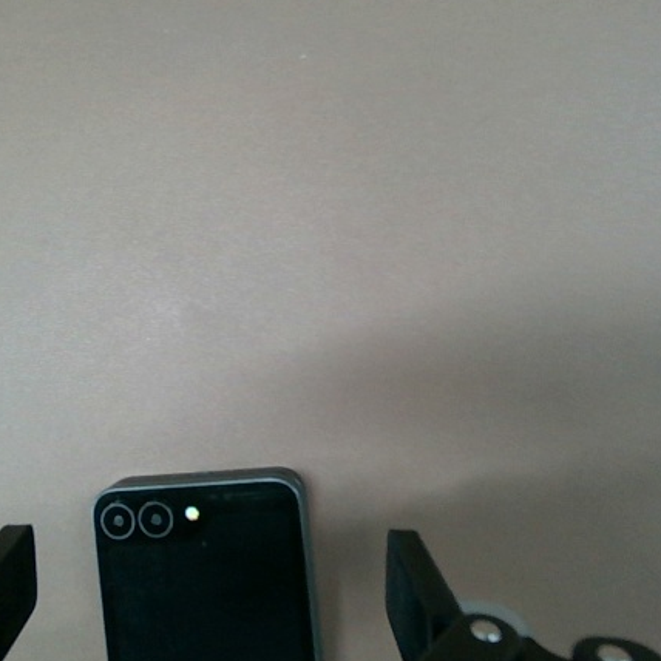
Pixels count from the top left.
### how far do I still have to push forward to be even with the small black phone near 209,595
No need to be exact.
Along the tool axis, the small black phone near 209,595 sits beyond the tool tip by 3 centimetres.

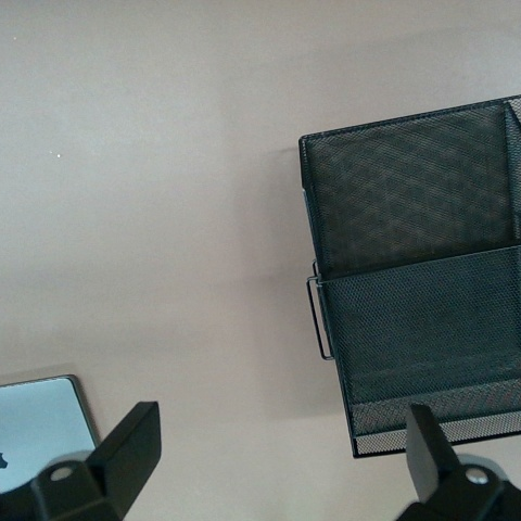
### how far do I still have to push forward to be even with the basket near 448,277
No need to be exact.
Along the tool axis, the basket near 448,277 sits beyond the tool tip by 38 centimetres.

